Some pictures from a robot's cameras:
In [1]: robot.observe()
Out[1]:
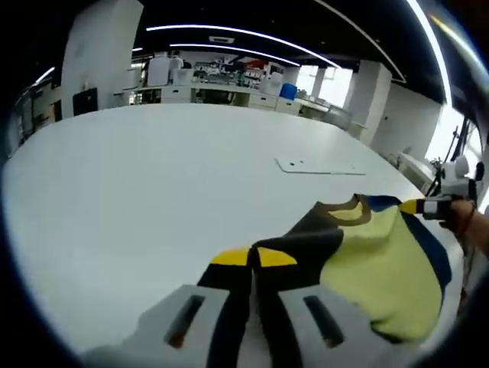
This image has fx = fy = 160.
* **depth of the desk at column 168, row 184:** 21.8 cm
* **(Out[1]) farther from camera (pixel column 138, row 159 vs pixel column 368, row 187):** Pixel column 368, row 187
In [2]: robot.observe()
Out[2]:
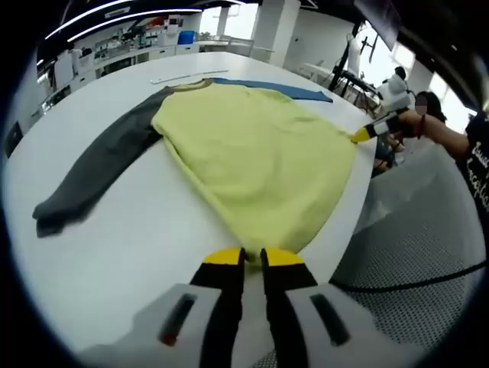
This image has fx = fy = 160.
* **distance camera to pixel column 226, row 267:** 8.7 cm
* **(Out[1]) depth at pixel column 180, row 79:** 166.1 cm
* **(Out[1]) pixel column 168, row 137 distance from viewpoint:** 34.7 cm
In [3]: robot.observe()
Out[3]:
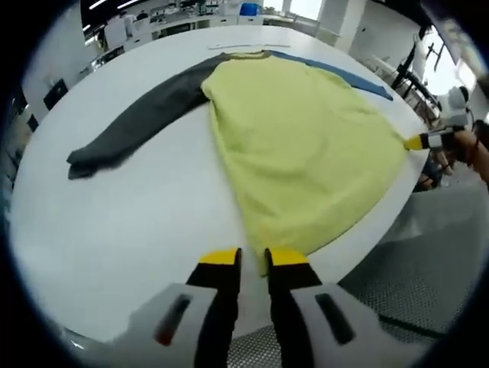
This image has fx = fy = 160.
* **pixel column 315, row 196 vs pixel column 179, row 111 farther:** Pixel column 179, row 111
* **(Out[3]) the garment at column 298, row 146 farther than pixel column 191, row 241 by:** 5.7 cm
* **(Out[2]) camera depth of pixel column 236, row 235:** 14.1 cm
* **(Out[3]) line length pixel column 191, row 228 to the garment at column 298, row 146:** 14.6 cm
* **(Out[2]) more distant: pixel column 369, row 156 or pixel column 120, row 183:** Pixel column 369, row 156
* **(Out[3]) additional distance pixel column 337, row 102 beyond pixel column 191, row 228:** 11.8 cm
